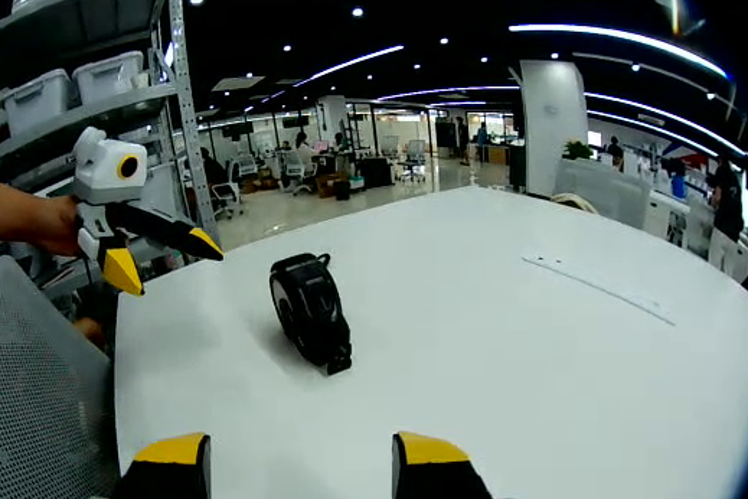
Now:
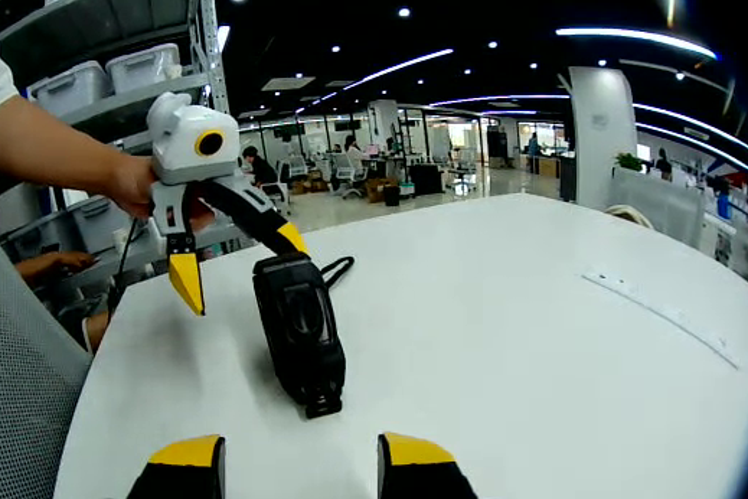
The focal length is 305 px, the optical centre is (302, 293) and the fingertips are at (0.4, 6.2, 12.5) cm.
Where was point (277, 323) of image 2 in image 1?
[302, 307]
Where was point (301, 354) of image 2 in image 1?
[321, 327]
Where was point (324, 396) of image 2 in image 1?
[339, 357]
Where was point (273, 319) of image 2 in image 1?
[298, 304]
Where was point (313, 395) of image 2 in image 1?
[331, 357]
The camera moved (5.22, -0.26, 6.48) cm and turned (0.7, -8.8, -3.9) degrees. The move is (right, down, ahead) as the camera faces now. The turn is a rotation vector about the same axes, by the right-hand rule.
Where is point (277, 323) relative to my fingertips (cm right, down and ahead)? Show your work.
In image 1: (302, 307)
Lens distortion: small
Corrected for the turn = (302, 307) rotated by (-0.7, 8.8, 3.9) degrees = (348, 313)
Shift in x = 348 − 277 = 71 px
Pixels from centre = 348 − 302 = 46 px
Depth = (focal length × move right − pixels from centre × move ahead) ÷ shift = (305 × 5.22 − 46 × 6.48) ÷ 71 = (1592.1 − 298.08) ÷ 71 = 1294.02 ÷ 71 = 18.2 cm
Right of the camera = (x − centre x) × depth ÷ focal length = (277 − 302) × 18.2 ÷ 305 = -1.5 cm
Down from the camera = (y − centre y) × depth ÷ focal length = (323 − 293) × 18.2 ÷ 305 = 1.8 cm
From the fingertips = (right, down, depth) − fingertips = (-1.5, 1.8, 18.2) − (0.4, 6.2, 12.5) = (-1.9, -4.4, 5.7) cm
Between the fingers? no
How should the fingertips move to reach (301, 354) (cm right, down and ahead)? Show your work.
In image 1: (321, 327)
Lens distortion: small
Corrected for the turn = (321, 327) rotated by (-0.7, 8.8, 3.9) degrees = (366, 334)
Shift in x = 366 − 301 = 65 px
Pixels from centre = 366 − 302 = 64 px
Depth = (focal length × move right − pixels from centre × move ahead) ÷ shift = (305 × 5.22 − 64 × 6.48) ÷ 65 = (1592.1 − 414.72) ÷ 65 = 1177.38 ÷ 65 = 18.1 cm
Right of the camera = (x − centre x) × depth ÷ focal length = (301 − 302) × 18.1 ÷ 305 = -0.1 cm
Down from the camera = (y − centre y) × depth ÷ focal length = (354 − 293) × 18.1 ÷ 305 = 3.6 cm
From the fingertips = (right, down, depth) − fingertips = (-0.1, 3.6, 18.1) − (0.4, 6.2, 12.5) = (-0.5, -2.6, 5.6) cm
Between the fingers? no
